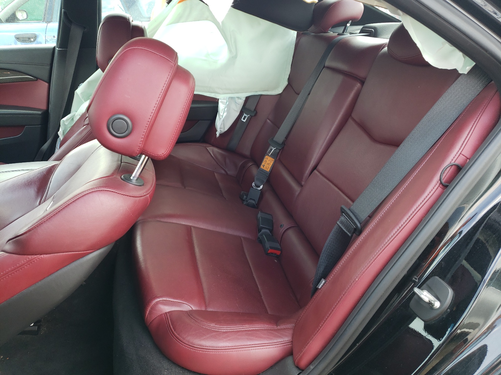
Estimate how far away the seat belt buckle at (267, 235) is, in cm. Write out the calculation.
Edges: (260, 212), (272, 256)
Physical size: about 14.3 cm
Size in the image = sqrt((272 - 260)^2 + (256 - 212)^2) = 46 px
Focal length: about 380 px
Distance = focal length * physical size / size in the image = 380 * 14.3 / 46 = 118.1 cm
